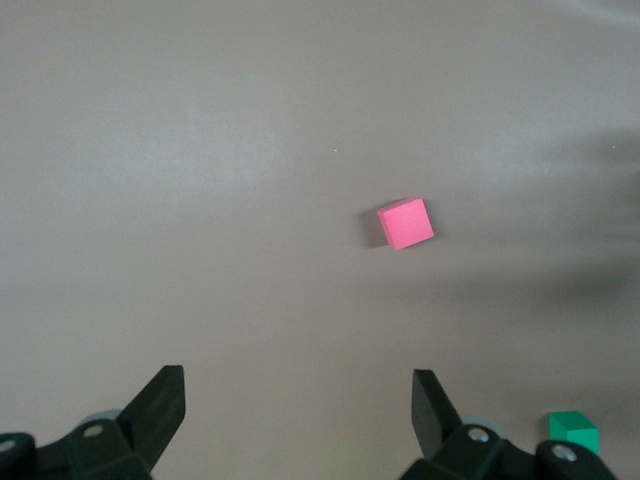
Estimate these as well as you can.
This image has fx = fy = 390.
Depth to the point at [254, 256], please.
0.626 m
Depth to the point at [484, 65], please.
0.584 m
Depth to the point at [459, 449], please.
0.099 m
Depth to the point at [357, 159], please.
0.605 m
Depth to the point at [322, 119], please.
0.597 m
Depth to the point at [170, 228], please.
0.621 m
